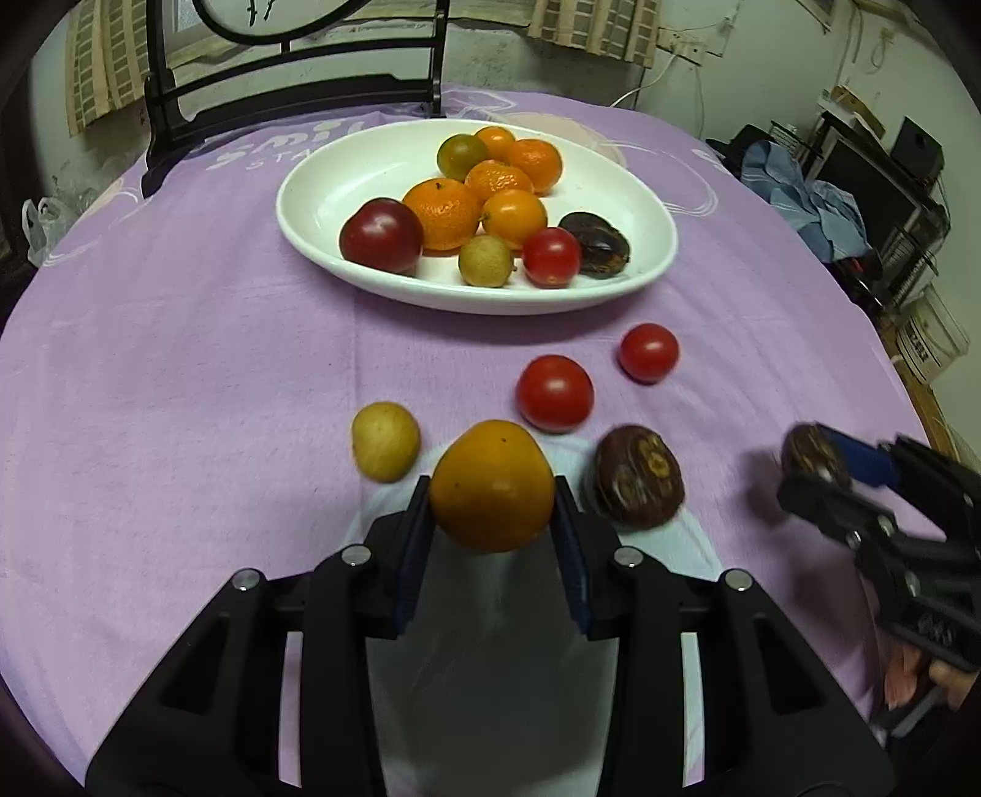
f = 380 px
[request] Cutting a taut straight cable from the camera to each object, which object, the round orange citrus fruit at pixel (533,156) or the small yellow fruit at pixel (386,438), gets the longer cable?
[reply] the round orange citrus fruit
[request] If this photo were converted to a disparity image with closer points shown lighter, which would be lighter, the small yellow fruit at pixel (386,438) or the round orange citrus fruit at pixel (533,156)?
[reply] the small yellow fruit
